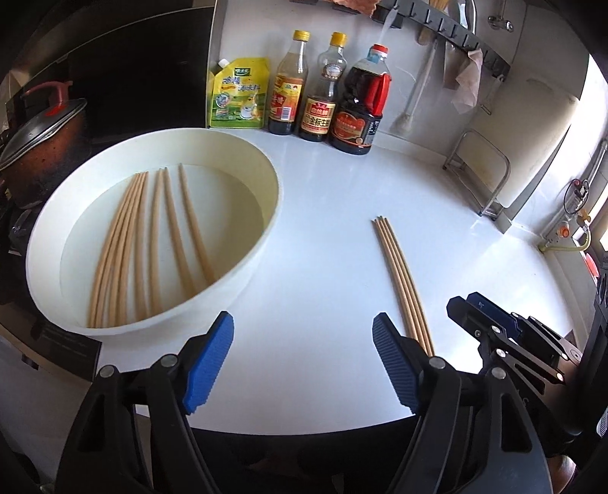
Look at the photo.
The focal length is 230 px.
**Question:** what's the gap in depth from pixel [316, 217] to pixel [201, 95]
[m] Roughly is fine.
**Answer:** 0.05 m

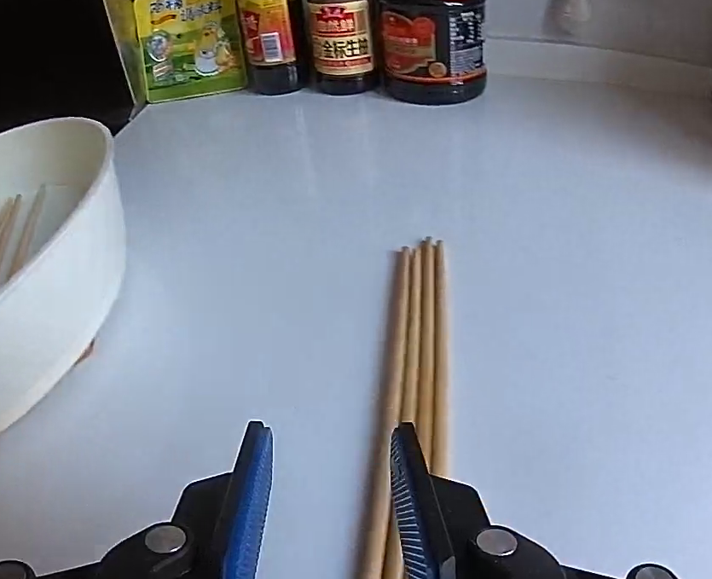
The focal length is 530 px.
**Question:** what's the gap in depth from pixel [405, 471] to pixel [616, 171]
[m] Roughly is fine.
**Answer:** 0.26 m

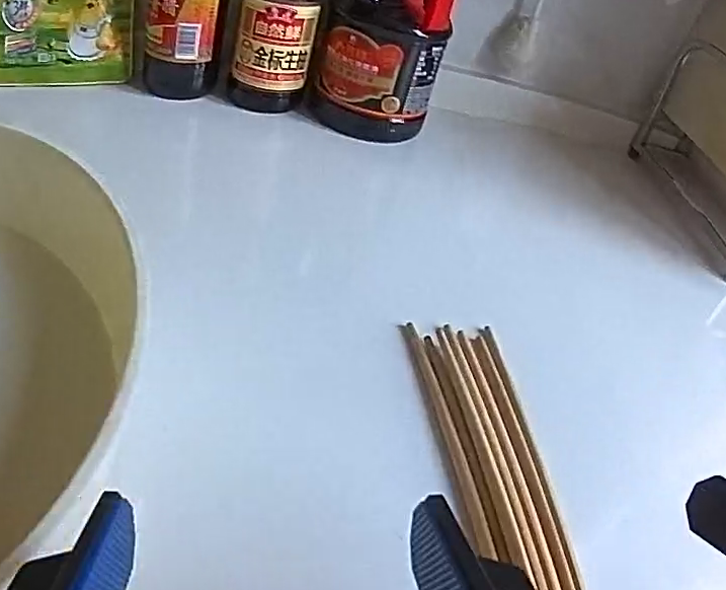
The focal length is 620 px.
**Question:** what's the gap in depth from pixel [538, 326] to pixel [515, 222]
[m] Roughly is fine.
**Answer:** 0.09 m

